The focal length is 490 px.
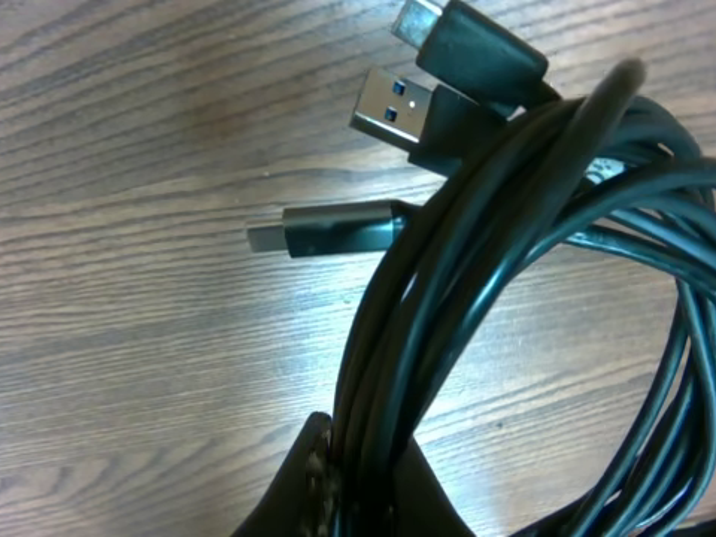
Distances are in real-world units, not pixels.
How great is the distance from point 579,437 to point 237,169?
0.291 meters

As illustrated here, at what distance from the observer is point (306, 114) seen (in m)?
0.215

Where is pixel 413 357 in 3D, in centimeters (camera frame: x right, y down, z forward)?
(0.8, 1.3, 7.2)

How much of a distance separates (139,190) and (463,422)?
238mm

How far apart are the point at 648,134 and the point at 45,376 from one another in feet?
0.997

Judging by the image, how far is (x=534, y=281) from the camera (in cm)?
26.8

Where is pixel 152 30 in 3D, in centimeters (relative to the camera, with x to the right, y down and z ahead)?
(-8.2, -9.5, 19.4)

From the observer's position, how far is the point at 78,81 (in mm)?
200

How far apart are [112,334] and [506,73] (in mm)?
245

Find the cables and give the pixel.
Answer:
(485, 224)

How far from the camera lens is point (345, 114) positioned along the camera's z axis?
0.707 feet

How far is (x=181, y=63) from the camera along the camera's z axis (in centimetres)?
20.1

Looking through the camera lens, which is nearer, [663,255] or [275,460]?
[663,255]

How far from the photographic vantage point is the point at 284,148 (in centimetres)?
22.1

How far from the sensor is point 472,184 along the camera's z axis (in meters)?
0.073

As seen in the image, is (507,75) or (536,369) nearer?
(507,75)

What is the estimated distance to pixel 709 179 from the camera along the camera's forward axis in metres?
0.084

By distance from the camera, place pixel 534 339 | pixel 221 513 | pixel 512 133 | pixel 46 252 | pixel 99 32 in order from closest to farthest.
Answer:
1. pixel 512 133
2. pixel 99 32
3. pixel 46 252
4. pixel 534 339
5. pixel 221 513
